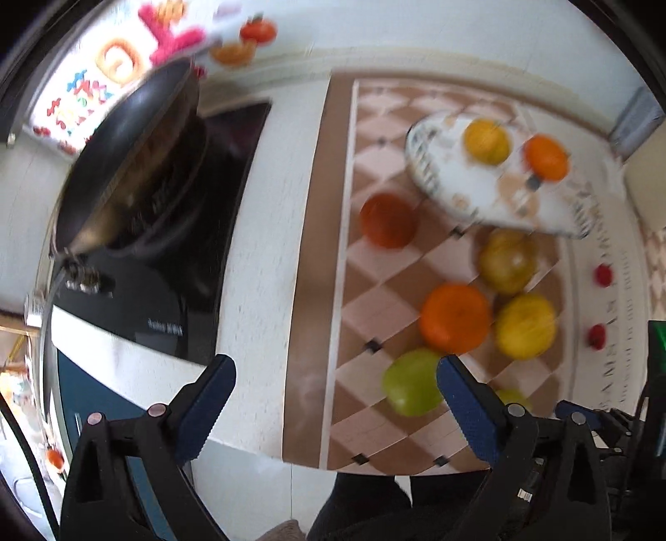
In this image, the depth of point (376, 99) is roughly 0.30 meters.
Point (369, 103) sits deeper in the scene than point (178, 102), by 0.13 meters.
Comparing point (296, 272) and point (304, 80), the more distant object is point (304, 80).
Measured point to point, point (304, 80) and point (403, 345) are 0.43 meters apart.
